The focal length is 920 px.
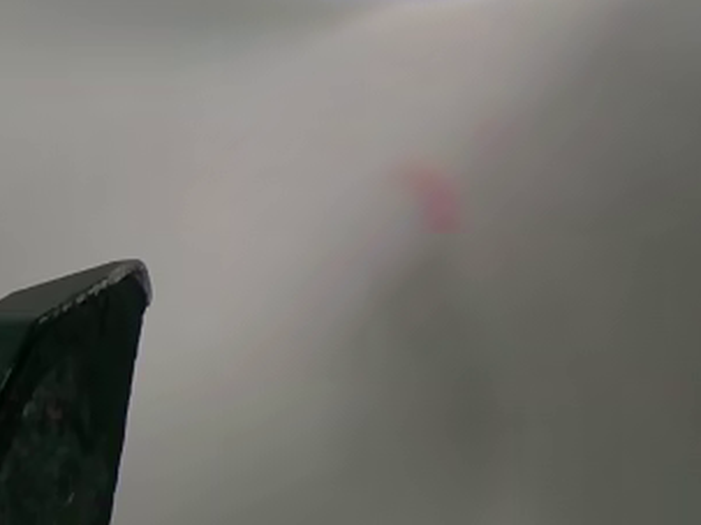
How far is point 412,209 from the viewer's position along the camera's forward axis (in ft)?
0.602

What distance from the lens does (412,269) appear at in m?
0.173

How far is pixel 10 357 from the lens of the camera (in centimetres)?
6.9

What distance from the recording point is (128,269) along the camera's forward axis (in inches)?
3.92

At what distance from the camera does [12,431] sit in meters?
0.067

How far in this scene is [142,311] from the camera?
10.3 cm
